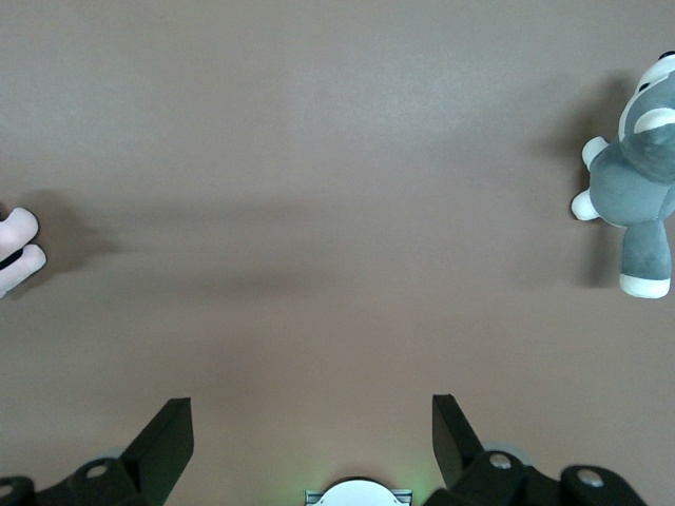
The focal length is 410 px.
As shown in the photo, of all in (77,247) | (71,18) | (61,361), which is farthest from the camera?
(61,361)

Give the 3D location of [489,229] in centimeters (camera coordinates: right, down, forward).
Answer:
(21.3, -3.6, 57.9)

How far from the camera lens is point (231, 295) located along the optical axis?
60.9 centimetres

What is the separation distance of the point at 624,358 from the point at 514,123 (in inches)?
15.98

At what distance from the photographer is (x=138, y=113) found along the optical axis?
1.782ft

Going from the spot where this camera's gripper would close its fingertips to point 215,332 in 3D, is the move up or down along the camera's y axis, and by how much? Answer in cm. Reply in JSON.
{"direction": "down", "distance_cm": 6.0}

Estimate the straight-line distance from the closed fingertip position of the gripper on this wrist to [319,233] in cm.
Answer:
42.9

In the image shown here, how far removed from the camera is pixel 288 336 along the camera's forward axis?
62.5cm

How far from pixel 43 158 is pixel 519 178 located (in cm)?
65.8

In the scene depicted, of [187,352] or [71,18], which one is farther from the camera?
[187,352]

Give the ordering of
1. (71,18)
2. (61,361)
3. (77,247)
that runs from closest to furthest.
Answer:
(71,18) → (77,247) → (61,361)

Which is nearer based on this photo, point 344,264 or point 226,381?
point 344,264

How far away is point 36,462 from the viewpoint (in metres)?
0.69

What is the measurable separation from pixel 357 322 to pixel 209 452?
343 millimetres

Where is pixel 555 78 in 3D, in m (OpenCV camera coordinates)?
(0.279, -0.229, 0.525)

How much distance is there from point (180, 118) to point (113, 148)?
0.343 feet

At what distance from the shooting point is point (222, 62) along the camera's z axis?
1.727 ft

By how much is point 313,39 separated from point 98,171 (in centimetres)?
34.5

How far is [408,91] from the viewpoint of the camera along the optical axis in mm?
533

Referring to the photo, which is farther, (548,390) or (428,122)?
(548,390)

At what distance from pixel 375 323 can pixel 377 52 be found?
376 millimetres

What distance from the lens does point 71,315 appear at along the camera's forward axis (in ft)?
2.03

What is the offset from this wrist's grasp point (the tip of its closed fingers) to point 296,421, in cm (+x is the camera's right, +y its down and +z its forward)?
(-6.0, 21.2, 49.9)

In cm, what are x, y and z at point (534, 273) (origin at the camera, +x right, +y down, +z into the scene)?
(28.4, 2.8, 59.4)

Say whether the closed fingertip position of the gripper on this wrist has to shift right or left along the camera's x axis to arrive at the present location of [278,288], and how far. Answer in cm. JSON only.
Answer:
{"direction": "left", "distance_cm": 8.0}

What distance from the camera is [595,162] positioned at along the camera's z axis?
0.52m

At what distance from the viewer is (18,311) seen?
0.62m
